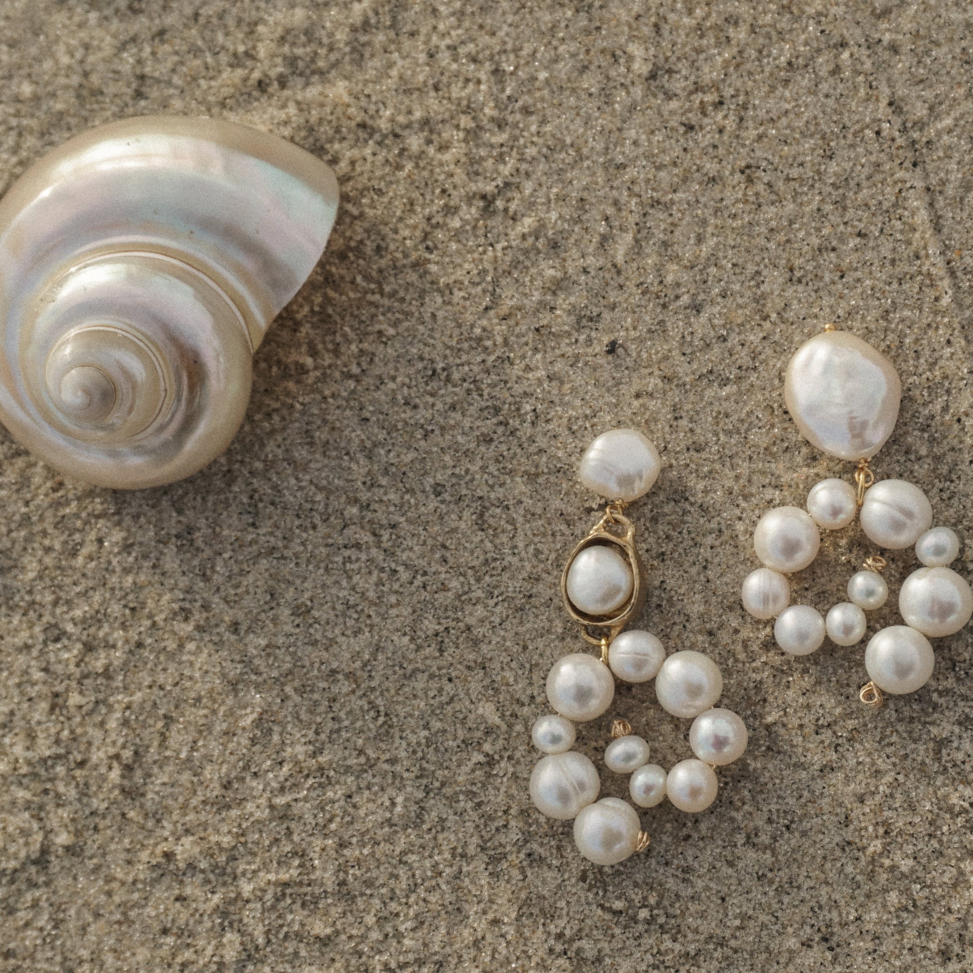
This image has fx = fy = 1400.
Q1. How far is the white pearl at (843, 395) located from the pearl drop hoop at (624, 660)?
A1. 1.6 inches

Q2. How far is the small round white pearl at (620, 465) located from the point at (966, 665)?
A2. 1.9 inches

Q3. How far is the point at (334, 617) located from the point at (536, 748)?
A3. 1.2 inches

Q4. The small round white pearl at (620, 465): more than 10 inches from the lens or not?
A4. nope

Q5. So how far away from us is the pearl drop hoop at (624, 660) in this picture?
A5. 6.7 inches

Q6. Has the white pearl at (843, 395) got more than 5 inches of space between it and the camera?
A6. yep

